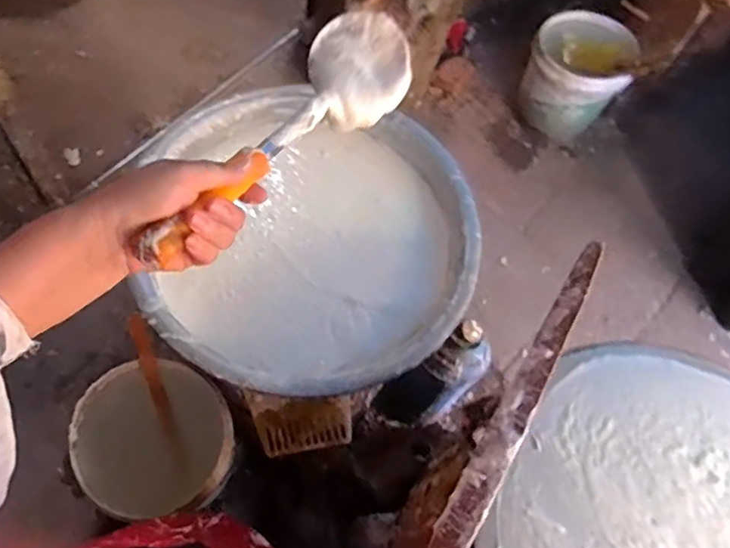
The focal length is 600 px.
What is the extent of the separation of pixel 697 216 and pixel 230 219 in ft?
5.78

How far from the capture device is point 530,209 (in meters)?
1.76

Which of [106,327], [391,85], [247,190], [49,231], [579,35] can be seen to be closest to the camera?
[49,231]

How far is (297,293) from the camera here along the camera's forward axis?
85.1 centimetres

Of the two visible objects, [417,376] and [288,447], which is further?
[417,376]

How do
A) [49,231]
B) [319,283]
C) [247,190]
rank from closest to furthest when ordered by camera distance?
1. [49,231]
2. [247,190]
3. [319,283]

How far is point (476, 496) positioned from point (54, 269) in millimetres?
355

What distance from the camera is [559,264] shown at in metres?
1.67

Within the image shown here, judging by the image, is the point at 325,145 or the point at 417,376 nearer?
the point at 325,145

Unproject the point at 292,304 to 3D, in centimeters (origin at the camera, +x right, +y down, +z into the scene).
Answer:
(-10.8, 4.3, 84.1)

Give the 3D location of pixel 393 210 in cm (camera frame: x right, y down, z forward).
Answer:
(3.5, -9.6, 92.1)

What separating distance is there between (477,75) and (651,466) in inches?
62.84

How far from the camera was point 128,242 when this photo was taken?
379mm

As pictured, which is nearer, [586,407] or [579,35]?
[586,407]

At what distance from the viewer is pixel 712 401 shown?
2.121ft

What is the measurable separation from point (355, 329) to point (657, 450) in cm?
37.3

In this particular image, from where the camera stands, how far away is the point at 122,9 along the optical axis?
75.74 inches

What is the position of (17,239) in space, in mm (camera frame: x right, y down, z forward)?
(-222, -22, 349)

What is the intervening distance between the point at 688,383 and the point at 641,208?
4.156ft

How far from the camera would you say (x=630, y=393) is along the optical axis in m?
0.64

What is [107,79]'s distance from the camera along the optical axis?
1.85 metres

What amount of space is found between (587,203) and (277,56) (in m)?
0.99

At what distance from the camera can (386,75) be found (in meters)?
0.60
